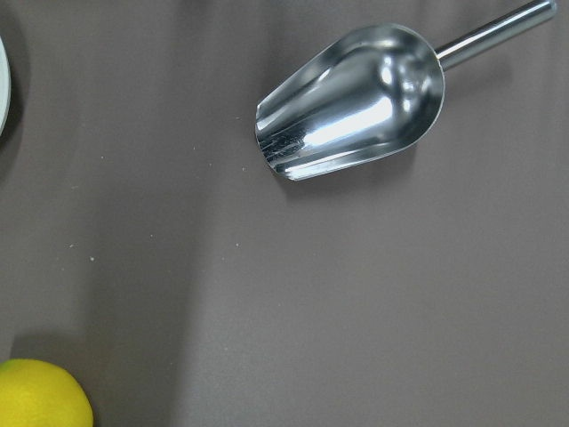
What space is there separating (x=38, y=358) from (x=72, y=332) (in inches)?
1.37

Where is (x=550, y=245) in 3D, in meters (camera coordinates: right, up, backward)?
(0.229, -0.029, -0.354)

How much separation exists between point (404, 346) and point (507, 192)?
15.8 cm

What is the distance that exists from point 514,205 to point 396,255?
111 millimetres

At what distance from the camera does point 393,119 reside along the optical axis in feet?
1.035

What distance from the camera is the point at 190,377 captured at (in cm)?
34.0

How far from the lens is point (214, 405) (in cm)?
34.1

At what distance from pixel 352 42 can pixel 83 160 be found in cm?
23.3

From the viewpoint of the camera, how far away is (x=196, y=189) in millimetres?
339

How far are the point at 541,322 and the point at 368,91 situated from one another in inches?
9.79

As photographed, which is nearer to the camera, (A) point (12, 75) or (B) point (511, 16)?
(B) point (511, 16)

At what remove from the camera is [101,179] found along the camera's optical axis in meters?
0.336

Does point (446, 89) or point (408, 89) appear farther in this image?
point (446, 89)

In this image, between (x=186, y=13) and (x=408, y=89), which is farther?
(x=186, y=13)

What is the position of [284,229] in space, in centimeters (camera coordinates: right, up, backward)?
(-0.1, -1.5, -34.3)

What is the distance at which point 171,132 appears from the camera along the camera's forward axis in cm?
33.8

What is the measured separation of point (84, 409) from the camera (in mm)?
309

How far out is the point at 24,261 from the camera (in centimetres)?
33.3

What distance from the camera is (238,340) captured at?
0.342 meters

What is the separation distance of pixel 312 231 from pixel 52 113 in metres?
0.233

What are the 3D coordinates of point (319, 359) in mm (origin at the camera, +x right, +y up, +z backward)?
(29, -124, -345)
